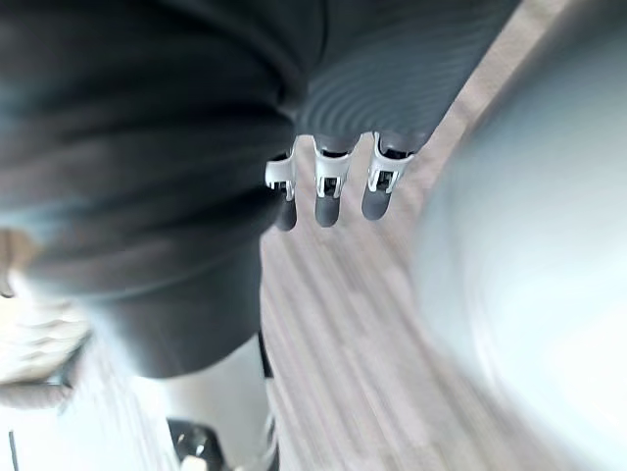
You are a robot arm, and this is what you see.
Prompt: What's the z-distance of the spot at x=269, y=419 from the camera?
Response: Roughly 8.3 centimeters

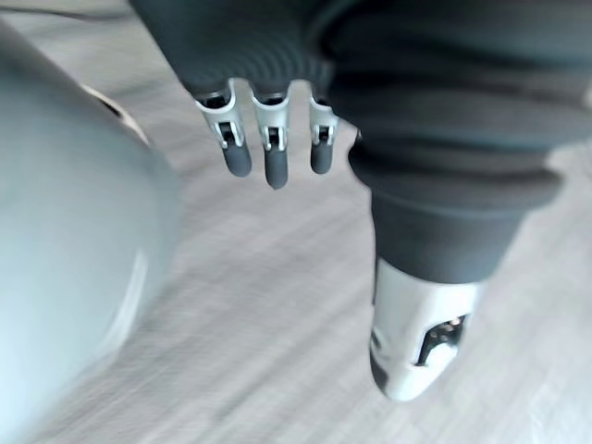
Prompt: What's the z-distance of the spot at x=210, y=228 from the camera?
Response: Roughly 58.1 centimeters

